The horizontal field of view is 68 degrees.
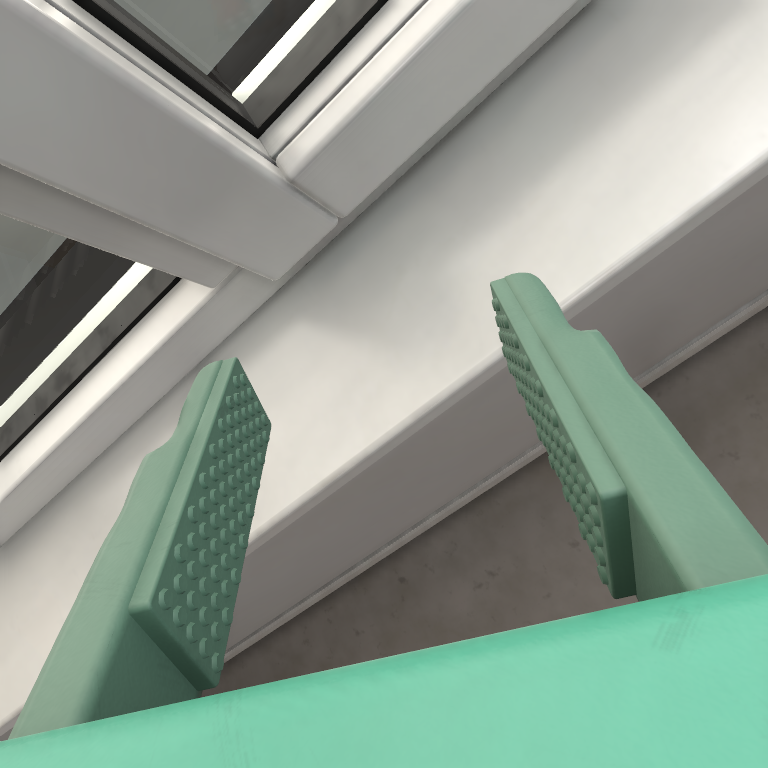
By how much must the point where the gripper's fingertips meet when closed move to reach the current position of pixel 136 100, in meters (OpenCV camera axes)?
(-0.098, -0.105, 0.087)

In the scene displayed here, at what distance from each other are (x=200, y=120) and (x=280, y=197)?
6.6cm

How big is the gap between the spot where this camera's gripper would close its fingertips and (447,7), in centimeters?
21.9

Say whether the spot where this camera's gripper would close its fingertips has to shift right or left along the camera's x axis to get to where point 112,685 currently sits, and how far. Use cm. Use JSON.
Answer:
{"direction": "left", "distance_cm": 3.1}

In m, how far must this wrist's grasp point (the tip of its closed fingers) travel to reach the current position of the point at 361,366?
0.25

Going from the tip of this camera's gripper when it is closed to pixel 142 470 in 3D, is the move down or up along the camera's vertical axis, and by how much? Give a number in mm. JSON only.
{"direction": "down", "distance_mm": 27}

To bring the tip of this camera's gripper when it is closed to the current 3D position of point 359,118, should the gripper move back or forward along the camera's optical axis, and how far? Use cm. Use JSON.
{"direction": "forward", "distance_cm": 15.5}

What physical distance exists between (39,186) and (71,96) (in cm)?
6.5

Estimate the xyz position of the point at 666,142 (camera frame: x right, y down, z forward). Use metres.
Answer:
(0.158, -0.135, 0.319)

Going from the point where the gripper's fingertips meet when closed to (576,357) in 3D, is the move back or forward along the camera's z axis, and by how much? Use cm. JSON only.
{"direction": "back", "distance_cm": 5.1}

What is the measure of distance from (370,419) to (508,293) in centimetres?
27.0

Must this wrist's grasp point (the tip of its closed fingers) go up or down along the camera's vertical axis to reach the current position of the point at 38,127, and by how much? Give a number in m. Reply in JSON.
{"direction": "up", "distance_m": 0.089}

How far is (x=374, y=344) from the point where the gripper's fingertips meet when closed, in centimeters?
24.5

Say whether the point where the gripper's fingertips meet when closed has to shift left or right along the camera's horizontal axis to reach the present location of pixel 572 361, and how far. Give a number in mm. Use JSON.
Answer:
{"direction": "right", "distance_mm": 34}

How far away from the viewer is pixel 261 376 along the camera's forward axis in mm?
432

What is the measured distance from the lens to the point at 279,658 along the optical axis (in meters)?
1.55

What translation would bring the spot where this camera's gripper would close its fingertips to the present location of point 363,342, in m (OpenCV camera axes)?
(-0.011, -0.018, 0.249)

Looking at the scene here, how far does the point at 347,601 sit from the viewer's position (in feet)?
4.83

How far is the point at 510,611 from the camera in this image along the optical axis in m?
1.28

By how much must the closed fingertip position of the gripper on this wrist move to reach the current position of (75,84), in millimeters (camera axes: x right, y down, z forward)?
(-114, -103, 70)
